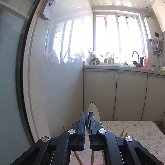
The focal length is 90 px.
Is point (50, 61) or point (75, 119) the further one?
point (75, 119)

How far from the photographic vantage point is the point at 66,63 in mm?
649

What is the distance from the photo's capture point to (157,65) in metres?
1.139

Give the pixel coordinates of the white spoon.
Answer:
(93, 111)

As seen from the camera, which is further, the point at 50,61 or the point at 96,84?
the point at 96,84

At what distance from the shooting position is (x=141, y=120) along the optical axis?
896mm

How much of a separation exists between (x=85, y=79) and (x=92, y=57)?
673 mm

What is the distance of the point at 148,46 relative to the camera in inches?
49.12

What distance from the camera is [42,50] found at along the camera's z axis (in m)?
0.222

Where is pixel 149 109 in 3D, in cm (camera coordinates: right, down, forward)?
(88.3, 33.0, 85.9)

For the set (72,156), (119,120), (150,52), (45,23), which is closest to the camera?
(45,23)

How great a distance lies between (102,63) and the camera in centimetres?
158.6

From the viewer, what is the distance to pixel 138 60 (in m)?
1.234

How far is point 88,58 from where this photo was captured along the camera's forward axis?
1.340 m

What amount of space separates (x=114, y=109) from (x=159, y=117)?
750 millimetres

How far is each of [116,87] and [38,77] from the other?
0.934 meters

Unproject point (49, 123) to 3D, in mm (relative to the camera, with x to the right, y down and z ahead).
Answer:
(-195, 231, 439)

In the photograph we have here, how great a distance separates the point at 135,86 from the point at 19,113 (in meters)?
1.091
